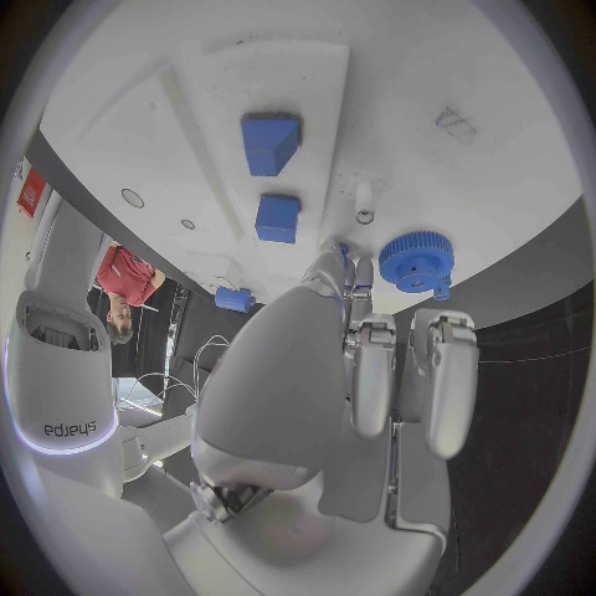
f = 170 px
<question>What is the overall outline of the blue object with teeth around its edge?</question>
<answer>It is round, like a disc.</answer>
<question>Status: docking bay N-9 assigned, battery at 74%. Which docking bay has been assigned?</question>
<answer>The assigned docking bay is N-9.</answer>
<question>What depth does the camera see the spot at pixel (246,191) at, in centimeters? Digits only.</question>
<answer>8.6</answer>
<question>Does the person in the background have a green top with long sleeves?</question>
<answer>No, the top is red with short sleeves.</answer>
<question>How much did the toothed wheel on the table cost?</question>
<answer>The photo can't show its price.</answer>
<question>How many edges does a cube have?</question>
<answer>A cube has twelve edges.</answer>
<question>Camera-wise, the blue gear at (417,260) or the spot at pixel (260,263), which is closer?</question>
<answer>blue gear at (417,260)</answer>
